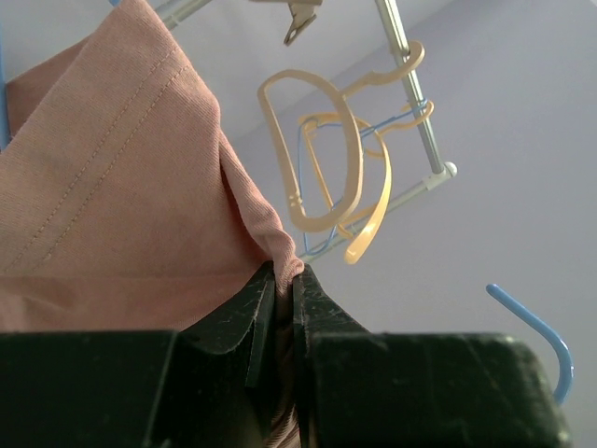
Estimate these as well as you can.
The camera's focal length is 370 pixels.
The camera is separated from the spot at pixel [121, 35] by 11.4 cm.
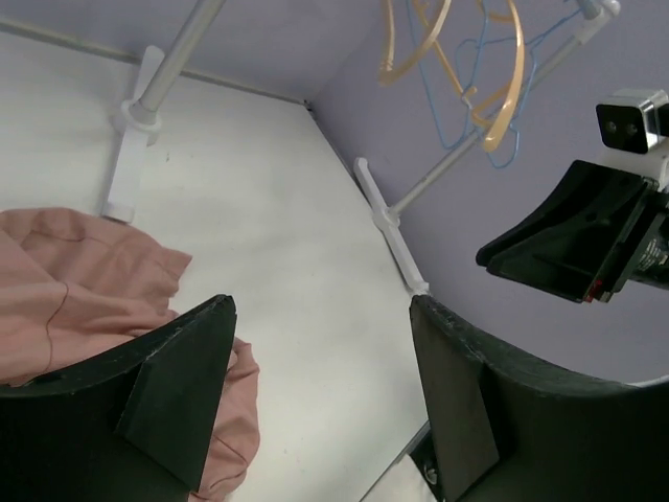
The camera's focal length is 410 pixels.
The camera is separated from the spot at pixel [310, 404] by 50.1 cm.
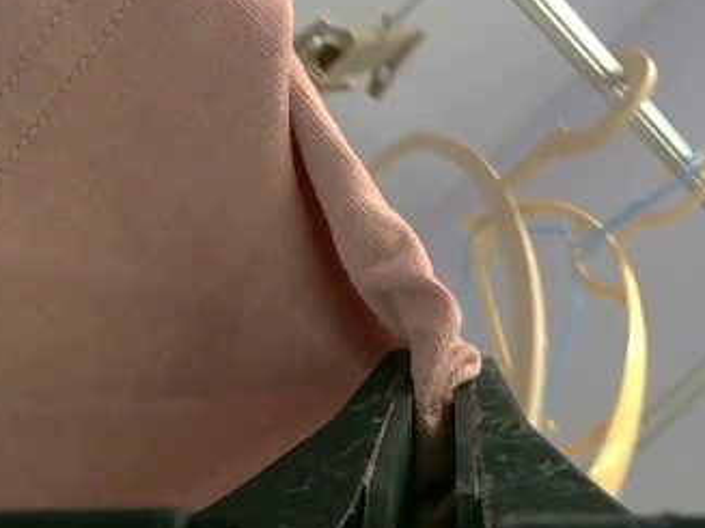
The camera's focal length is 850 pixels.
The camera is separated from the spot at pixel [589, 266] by 57.8 cm.
